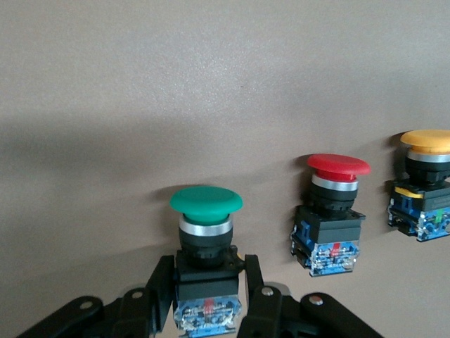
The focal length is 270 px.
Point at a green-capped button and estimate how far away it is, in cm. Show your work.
Pixel: (207, 205)
Endpoints: (171, 205), (242, 205)
Size in pixels = 242 - 171 = 71 px
Physical size ~ 3.6 cm
Distance = focal length * physical size / size in pixels = 270 * 3.6 / 71 = 13.7 cm
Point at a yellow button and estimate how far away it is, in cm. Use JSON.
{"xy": [430, 141], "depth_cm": 18.1}
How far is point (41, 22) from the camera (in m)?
0.131
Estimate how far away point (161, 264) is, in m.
0.146
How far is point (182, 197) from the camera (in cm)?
14.0
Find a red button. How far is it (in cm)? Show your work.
Pixel: (333, 167)
Endpoints: (308, 163), (369, 172)
Size in pixels = sqrt((369 - 308)**2 + (172 - 163)**2) = 62 px
Physical size ~ 3.5 cm
Distance = focal length * physical size / size in pixels = 270 * 3.5 / 62 = 15.2 cm
